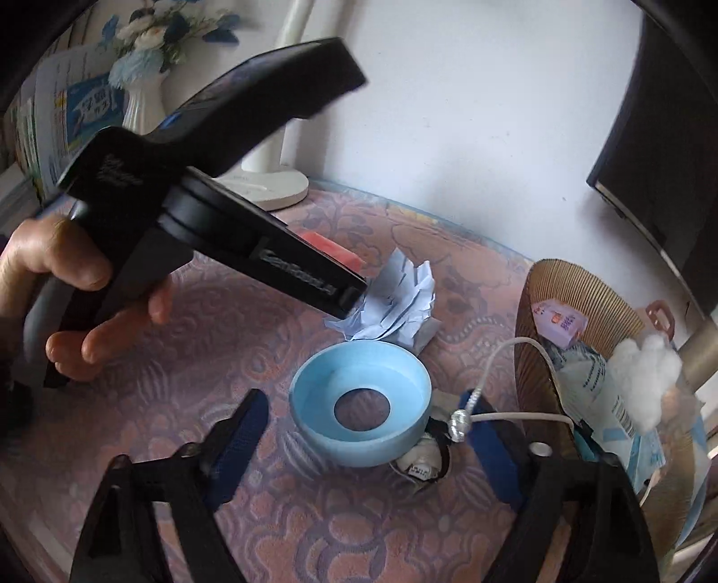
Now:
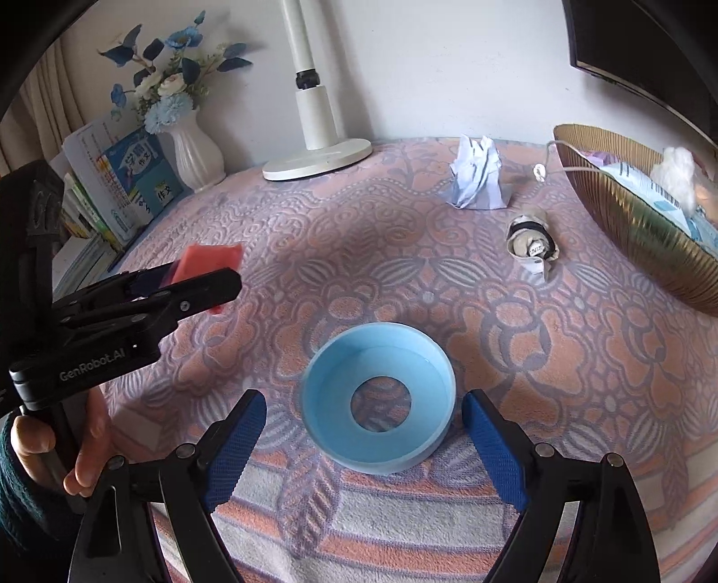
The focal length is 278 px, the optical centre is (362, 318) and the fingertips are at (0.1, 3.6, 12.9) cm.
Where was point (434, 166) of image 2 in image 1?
[360, 251]
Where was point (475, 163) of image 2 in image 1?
[395, 300]
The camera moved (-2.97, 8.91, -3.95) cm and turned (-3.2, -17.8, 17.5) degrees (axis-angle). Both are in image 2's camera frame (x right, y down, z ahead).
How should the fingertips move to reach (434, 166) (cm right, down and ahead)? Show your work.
Match in image 1: (360, 251)
Lens distortion: too large to triangulate
Depth by eye ≈ 26.7 cm
Right of the camera ≈ 8.0 cm
Down from the camera ≈ -16.8 cm
Offset = (right, down, depth) - fingertips = (8.0, -16.8, 26.7) - (0.1, 3.6, 12.9) = (7.9, -20.4, 13.8) cm
Between the fingers? no
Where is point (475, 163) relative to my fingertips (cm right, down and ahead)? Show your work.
Match in image 1: (395, 300)
Lens distortion: too large to triangulate
Depth by eye ≈ 17.6 cm
Right of the camera ≈ 8.7 cm
Down from the camera ≈ -11.9 cm
Offset = (right, down, depth) - fingertips = (8.7, -11.9, 17.6) - (0.1, 3.6, 12.9) = (8.6, -15.5, 4.7) cm
Between the fingers? no
